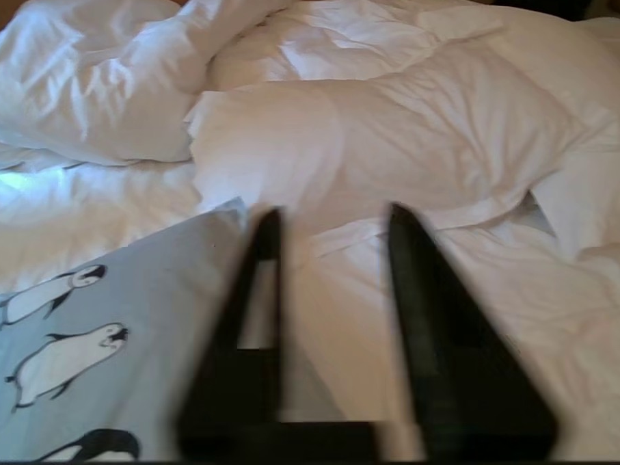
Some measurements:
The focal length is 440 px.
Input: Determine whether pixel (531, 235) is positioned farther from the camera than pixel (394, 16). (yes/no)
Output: no
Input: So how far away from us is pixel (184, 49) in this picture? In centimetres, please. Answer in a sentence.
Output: The camera is 86.5 cm from pixel (184, 49).
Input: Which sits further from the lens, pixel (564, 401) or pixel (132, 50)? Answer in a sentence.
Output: Pixel (132, 50) is the farther one.
